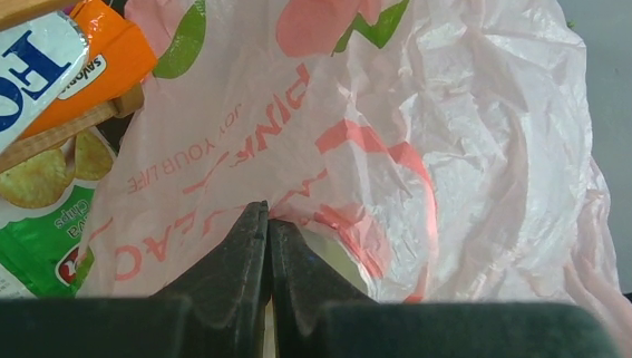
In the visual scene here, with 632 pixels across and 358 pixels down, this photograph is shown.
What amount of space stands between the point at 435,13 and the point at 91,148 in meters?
0.197

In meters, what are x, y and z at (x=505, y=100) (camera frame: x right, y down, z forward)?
(0.069, -0.029, 0.180)

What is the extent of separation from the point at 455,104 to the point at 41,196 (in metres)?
0.209

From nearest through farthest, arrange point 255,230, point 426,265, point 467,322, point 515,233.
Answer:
point 467,322, point 255,230, point 426,265, point 515,233

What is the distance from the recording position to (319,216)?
142 millimetres

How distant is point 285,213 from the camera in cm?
14.6

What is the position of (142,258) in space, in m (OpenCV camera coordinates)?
(-0.066, 0.030, 0.179)

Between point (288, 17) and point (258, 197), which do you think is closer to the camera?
point (258, 197)

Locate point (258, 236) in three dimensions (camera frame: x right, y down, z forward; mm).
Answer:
(-14, 14, 114)

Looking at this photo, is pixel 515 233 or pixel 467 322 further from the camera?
pixel 515 233

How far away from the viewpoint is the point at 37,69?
0.531 ft

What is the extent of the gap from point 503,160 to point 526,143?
1.3 cm

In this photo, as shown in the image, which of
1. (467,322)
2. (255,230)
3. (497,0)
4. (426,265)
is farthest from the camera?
(497,0)

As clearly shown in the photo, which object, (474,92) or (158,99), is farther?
(158,99)

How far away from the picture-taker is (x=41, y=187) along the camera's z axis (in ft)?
0.793

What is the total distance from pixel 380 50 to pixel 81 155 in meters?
0.180

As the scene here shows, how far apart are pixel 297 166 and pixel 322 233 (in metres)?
0.027

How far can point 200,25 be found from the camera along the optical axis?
207 mm

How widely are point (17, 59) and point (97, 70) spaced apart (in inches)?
1.16

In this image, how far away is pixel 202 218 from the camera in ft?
0.550

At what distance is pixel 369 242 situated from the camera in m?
0.141

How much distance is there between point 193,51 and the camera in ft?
0.674

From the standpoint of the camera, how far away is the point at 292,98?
171mm
